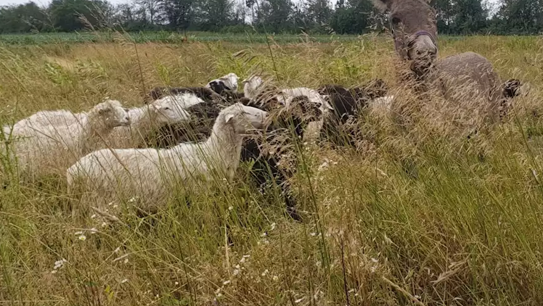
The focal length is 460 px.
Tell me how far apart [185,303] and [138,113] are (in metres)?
3.95

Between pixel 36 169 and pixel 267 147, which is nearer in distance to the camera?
pixel 267 147

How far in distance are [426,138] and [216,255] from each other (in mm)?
1754

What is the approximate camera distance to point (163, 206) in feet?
12.4

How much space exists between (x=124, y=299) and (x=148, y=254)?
0.34 meters

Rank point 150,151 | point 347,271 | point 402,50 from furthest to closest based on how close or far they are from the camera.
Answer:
1. point 402,50
2. point 150,151
3. point 347,271

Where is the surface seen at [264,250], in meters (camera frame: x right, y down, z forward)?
(-0.04, 0.54, 2.55)

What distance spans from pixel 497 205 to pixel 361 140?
136cm

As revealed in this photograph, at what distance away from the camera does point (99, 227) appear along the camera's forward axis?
295 centimetres

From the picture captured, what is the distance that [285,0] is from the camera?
4.98 m

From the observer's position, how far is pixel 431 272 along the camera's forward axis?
98.3 inches

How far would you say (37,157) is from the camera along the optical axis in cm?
484

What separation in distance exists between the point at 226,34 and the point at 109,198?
2.56 m

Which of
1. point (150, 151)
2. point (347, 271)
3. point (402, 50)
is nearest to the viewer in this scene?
point (347, 271)

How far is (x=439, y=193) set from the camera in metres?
2.89

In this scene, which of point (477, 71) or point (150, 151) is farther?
point (477, 71)

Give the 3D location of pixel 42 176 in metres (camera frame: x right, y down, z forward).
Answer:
(-2.18, 0.22, 4.57)

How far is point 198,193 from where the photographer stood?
3.56m

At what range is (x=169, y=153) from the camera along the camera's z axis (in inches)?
166

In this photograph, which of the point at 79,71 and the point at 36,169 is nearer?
the point at 36,169

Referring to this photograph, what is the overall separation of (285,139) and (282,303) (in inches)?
51.8

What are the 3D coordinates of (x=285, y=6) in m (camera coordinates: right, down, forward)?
(0.14, -1.44, 4.49)

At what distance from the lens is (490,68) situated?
6.87 m
